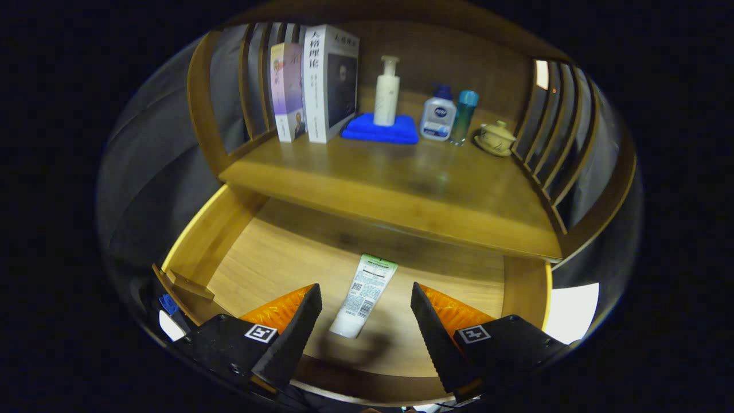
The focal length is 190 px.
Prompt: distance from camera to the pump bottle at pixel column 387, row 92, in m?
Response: 0.273 metres

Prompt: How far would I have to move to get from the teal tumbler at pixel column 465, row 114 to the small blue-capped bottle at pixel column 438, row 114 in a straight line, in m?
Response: 0.056 metres

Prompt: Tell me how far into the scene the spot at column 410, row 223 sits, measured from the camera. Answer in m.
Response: 0.183 metres

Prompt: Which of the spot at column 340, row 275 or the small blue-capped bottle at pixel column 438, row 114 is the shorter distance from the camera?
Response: the spot at column 340, row 275

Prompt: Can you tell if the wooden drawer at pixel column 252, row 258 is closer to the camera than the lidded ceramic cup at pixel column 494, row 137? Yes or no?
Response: yes

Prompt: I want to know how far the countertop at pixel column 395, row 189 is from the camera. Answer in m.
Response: 0.219 metres

